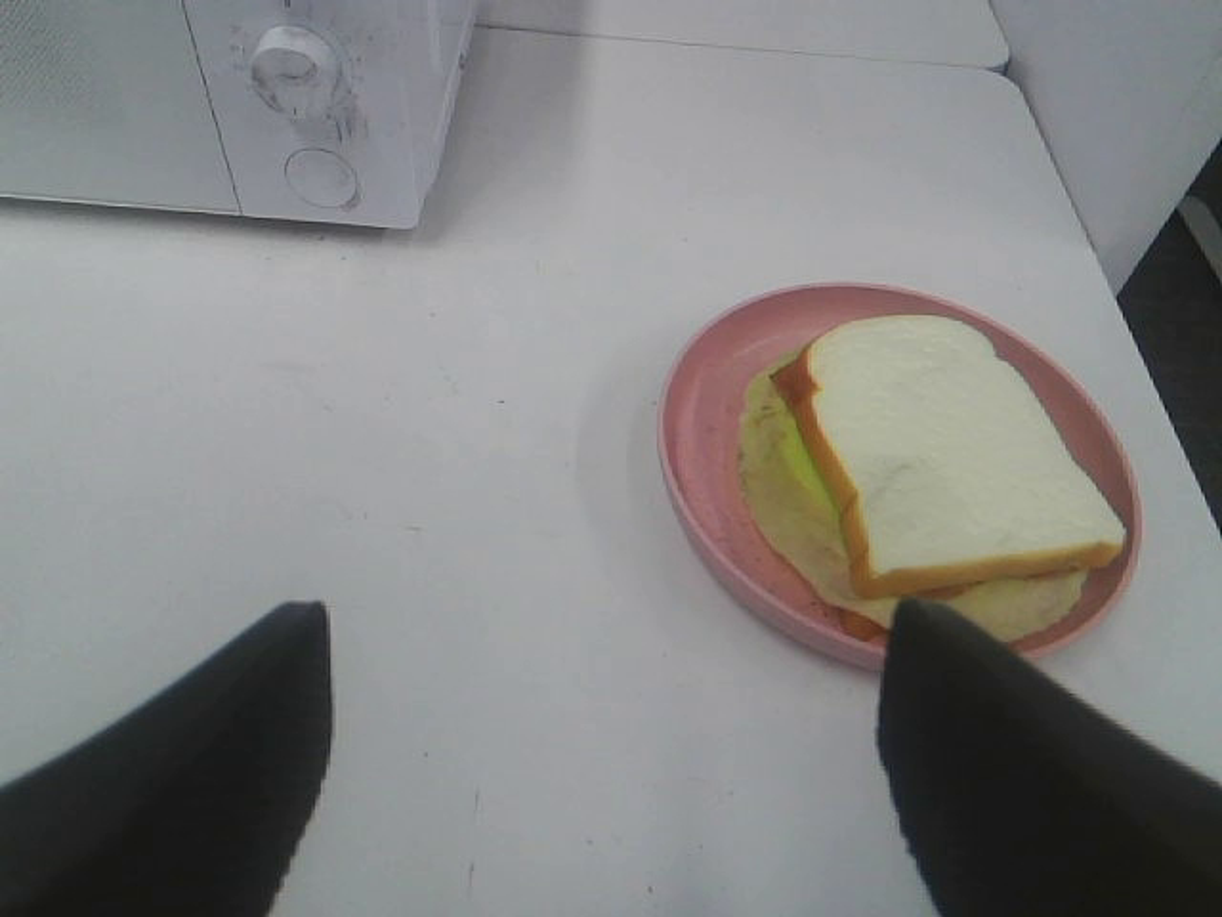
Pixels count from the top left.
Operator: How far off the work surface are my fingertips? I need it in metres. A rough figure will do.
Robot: 0.24 metres
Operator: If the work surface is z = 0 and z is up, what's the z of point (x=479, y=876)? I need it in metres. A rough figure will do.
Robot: 0.00 metres
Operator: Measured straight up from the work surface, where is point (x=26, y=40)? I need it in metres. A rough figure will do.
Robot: 0.11 metres
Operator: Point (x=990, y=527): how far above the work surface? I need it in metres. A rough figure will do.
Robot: 0.05 metres
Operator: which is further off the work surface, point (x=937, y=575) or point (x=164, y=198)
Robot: point (x=937, y=575)
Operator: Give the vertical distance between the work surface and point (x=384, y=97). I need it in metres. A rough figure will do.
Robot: 0.10 metres
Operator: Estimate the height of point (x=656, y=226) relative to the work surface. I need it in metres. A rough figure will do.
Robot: 0.00 metres
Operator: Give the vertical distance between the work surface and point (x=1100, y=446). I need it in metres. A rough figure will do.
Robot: 0.03 metres
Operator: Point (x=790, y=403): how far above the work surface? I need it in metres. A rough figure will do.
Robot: 0.03 metres
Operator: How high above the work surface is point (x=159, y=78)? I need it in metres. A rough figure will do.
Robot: 0.10 metres
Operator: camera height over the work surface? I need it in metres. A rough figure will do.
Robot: 0.35 metres
